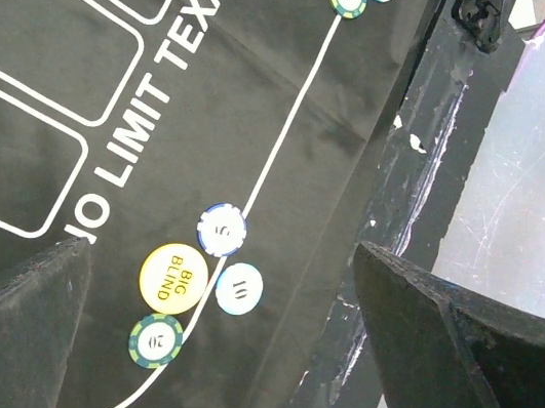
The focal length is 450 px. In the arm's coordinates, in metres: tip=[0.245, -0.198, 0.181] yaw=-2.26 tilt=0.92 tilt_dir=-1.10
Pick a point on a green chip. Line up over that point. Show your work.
Green chip: at (157, 332)
Where the gripper would land: (107, 207)
Error right in the picture ≈ 0.035 m
Error up in the picture ≈ -0.091 m
Picture right, in the arm's axes = (cos(yaw), sin(yaw)) = (cos(-2.26), sin(-2.26)) = (-0.636, -0.772)
Picture up, in the arm's axes = (-sin(yaw), cos(yaw)) = (0.772, -0.636)
Move = error right × picture right + error up × picture up = 0.035 × (-0.636, -0.772) + (-0.091) × (0.772, -0.636) = (-0.093, 0.031) m
New position = tip + move = (0.245, -0.198) + (-0.093, 0.031) = (0.152, -0.167) m
Length of the move = √((-0.093)² + 0.031²) = 0.098 m
Already lined up (within 0.02 m)? 0.098 ≥ 0.02, so no
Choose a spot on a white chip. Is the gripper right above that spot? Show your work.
White chip: at (221, 228)
Where the gripper would land: (107, 207)
Error right in the picture ≈ 0.084 m
Error up in the picture ≈ -0.019 m
Picture right, in the arm's axes = (cos(yaw), sin(yaw)) = (cos(-2.26), sin(-2.26)) = (-0.636, -0.772)
Picture up, in the arm's axes = (-sin(yaw), cos(yaw)) = (0.772, -0.636)
Move = error right × picture right + error up × picture up = 0.084 × (-0.636, -0.772) + (-0.019) × (0.772, -0.636) = (-0.068, -0.053) m
New position = tip + move = (0.245, -0.198) + (-0.068, -0.053) = (0.177, -0.251) m
Length of the move = √((-0.068)² + (-0.053)²) = 0.086 m
Lined up (within 0.02 m)? 0.086 ≥ 0.02, so no
